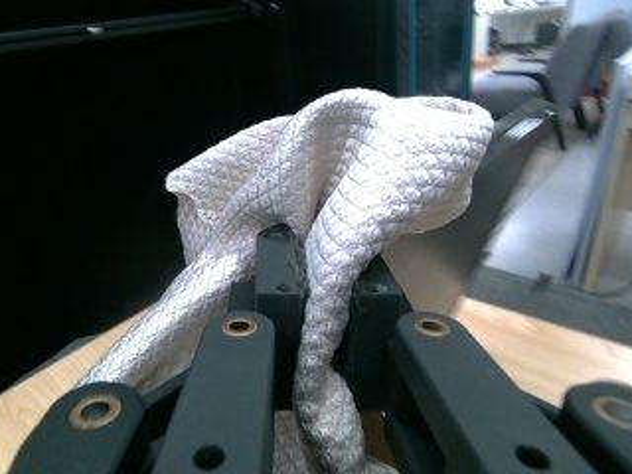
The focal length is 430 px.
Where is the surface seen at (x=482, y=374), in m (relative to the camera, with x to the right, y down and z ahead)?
(0.024, 0.020, 0.064)

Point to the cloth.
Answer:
[352,168]

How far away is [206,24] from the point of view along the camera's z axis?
1.254 meters

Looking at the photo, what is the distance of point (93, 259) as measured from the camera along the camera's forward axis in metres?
1.134

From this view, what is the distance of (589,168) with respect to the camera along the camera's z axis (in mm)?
2644

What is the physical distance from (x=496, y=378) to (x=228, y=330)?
4.1 cm

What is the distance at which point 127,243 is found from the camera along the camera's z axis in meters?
1.207

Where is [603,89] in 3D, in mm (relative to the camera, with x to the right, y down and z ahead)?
(2293, -1184, 3662)

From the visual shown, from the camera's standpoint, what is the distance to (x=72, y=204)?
1.060 m

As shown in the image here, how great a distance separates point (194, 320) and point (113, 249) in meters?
1.212

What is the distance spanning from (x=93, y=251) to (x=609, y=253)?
169.4 cm

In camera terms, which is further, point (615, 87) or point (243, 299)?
point (615, 87)

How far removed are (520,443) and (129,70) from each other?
1.274 metres

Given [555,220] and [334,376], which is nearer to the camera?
[334,376]

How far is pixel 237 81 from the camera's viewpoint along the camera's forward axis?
142.0cm

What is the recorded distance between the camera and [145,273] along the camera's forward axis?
1274mm

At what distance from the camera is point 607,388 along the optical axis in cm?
6.3

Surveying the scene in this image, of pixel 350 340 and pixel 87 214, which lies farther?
pixel 87 214
